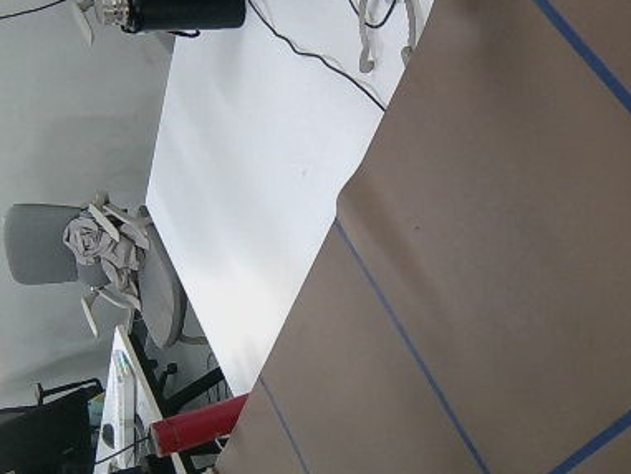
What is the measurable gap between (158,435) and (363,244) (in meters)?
0.682

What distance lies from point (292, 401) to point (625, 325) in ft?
2.159

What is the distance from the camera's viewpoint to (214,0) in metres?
1.249

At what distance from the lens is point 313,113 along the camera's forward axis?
3.786ft

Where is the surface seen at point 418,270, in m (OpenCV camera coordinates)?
(0.112, 0.037, 0.826)

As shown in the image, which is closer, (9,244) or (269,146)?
(269,146)

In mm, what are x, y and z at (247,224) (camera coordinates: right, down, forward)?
(-123, -22, 1419)

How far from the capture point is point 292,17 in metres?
1.157

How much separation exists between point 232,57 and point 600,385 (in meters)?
0.922

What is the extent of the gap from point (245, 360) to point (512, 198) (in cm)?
95.7

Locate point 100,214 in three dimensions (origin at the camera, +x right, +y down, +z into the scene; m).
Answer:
(-0.790, -0.080, 2.898)

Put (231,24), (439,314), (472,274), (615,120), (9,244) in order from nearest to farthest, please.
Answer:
(615,120), (472,274), (439,314), (231,24), (9,244)

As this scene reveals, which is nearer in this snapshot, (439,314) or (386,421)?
(439,314)

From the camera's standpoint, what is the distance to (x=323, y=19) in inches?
42.64

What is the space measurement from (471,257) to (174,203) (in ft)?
3.579

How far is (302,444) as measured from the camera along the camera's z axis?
1.163 m

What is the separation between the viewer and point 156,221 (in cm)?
185.0

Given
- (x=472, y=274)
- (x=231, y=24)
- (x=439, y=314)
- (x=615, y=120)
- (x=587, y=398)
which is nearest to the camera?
(x=615, y=120)

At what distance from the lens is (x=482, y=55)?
0.686 m

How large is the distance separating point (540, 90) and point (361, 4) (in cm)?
41.8

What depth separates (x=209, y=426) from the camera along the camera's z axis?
1406 millimetres

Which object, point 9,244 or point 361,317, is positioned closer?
point 361,317

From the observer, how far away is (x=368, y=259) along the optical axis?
907mm
